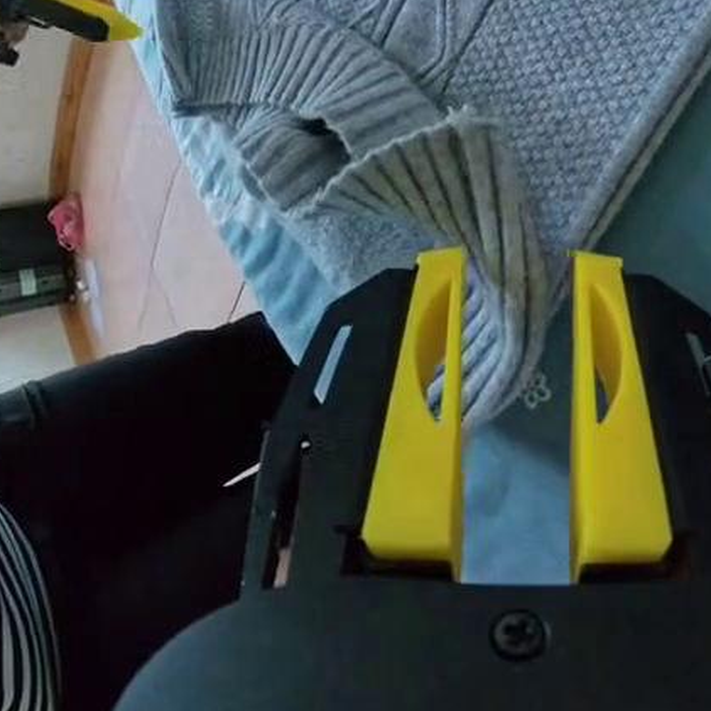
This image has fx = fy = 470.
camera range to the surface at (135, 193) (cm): 224.2
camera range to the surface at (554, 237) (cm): 19.6
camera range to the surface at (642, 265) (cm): 18.2
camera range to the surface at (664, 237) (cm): 17.0
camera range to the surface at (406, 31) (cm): 23.1
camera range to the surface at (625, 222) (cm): 18.2
